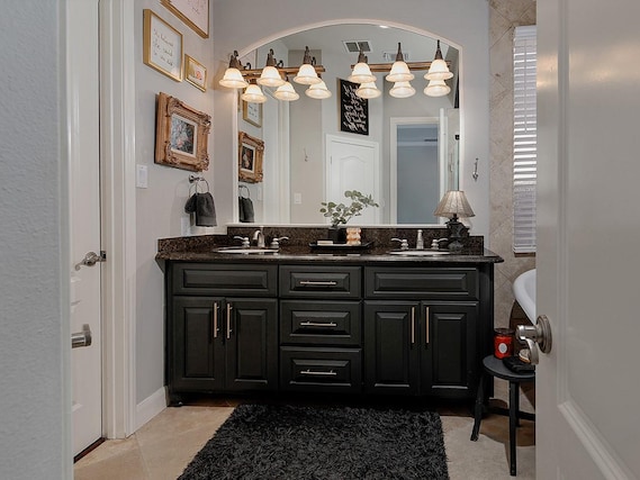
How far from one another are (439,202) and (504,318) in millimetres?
836

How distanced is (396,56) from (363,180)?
0.85 meters

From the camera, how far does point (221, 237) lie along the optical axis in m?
3.47

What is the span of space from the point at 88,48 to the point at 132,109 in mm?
322

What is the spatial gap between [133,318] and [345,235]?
1.46 meters

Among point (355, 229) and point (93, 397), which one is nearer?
point (93, 397)

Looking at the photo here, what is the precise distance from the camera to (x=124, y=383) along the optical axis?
243cm

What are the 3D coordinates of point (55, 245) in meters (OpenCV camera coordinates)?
(-0.29, 0.01, 0.55)

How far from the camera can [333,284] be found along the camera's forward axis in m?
2.73

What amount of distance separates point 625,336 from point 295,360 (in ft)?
7.62

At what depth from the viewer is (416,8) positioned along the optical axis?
3314 mm

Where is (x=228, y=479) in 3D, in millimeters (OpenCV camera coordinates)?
(-369, 970, 2025)

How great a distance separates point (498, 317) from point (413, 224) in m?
0.80

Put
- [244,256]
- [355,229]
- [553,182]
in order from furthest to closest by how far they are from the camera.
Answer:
[355,229]
[244,256]
[553,182]

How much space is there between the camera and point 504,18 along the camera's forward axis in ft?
10.4

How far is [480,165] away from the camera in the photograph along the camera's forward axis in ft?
10.6

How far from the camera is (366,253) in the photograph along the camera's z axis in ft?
10.1

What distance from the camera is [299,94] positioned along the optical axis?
3.48 metres

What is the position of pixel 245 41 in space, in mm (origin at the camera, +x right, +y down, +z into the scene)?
(-513, -1375, 3457)

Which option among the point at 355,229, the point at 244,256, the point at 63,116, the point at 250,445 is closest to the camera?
the point at 63,116

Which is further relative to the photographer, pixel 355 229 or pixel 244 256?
pixel 355 229

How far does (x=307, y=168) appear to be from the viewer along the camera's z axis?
347cm

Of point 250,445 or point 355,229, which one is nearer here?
point 250,445
